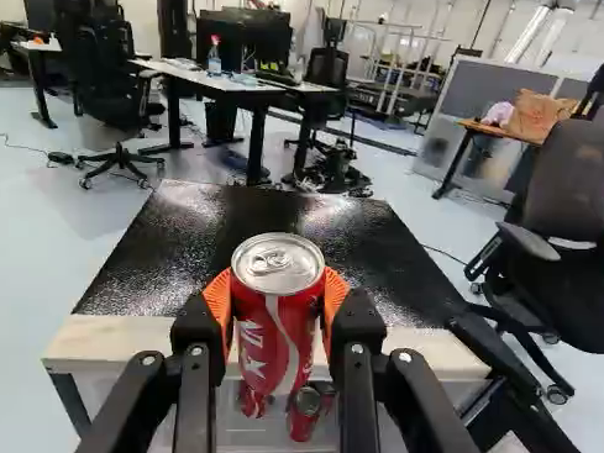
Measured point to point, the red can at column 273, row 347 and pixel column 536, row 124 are 117 in apart.
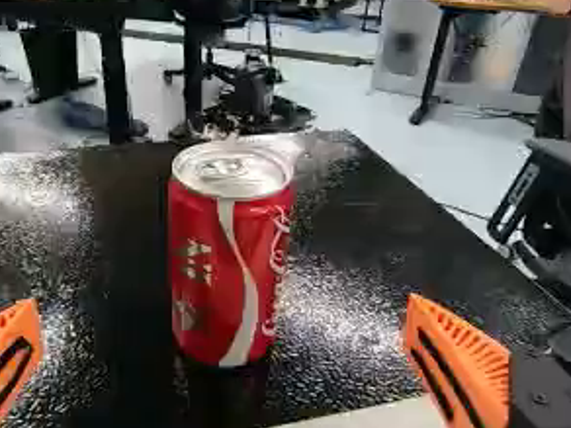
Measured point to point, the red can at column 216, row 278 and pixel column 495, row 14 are 134 in apart.
